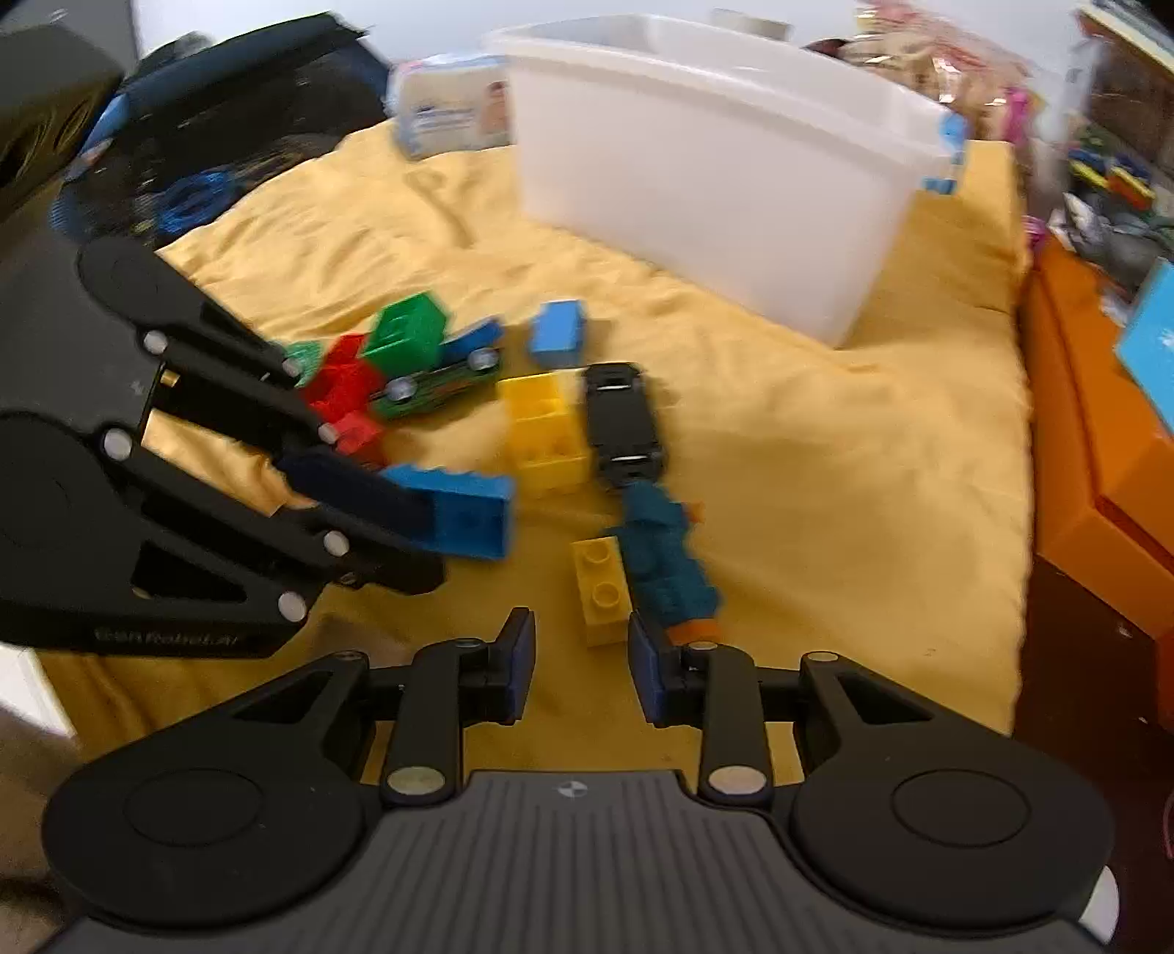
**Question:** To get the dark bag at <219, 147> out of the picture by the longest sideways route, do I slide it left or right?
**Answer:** right

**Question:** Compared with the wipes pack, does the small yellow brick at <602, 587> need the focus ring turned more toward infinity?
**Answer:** no

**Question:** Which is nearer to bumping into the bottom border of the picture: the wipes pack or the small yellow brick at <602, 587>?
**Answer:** the small yellow brick

